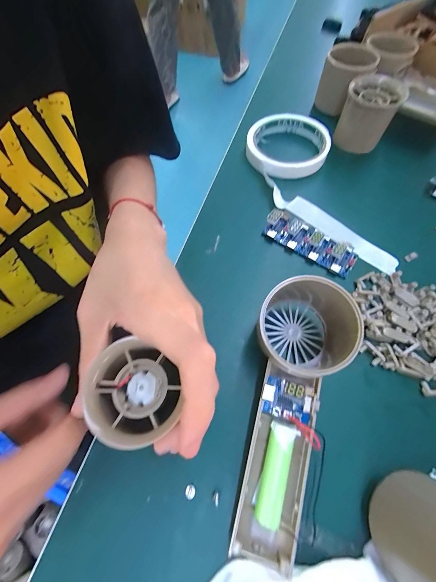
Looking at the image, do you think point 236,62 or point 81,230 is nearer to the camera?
point 81,230

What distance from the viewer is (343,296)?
0.149 metres

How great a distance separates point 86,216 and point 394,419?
297 mm

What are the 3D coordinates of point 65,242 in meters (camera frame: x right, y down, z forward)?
(-0.151, -0.048, 0.243)

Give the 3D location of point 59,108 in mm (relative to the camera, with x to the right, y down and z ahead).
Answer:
(-112, -128, 173)

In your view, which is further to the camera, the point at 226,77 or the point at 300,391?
the point at 226,77

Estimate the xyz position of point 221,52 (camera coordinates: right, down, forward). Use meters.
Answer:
(0.018, -1.219, 1.262)

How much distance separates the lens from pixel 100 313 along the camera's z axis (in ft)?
0.512

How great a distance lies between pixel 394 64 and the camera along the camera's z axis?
305 millimetres

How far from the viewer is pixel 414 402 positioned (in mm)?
178

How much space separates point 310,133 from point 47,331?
376 millimetres

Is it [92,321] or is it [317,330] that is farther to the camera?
[317,330]

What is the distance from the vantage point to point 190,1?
4.496 ft

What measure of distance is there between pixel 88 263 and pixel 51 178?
89 millimetres

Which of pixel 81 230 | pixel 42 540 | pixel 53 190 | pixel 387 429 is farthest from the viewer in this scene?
pixel 42 540

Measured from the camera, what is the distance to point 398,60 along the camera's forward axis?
11.69 inches

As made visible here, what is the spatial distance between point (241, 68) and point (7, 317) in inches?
69.98

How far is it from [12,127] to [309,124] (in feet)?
0.948

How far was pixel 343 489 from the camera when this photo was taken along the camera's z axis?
0.156 m

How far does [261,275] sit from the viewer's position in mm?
258

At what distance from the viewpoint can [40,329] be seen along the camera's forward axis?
0.873 ft

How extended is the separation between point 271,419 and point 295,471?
0.031 meters

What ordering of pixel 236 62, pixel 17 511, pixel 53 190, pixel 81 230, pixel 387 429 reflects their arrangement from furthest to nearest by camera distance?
pixel 236 62, pixel 81 230, pixel 53 190, pixel 387 429, pixel 17 511
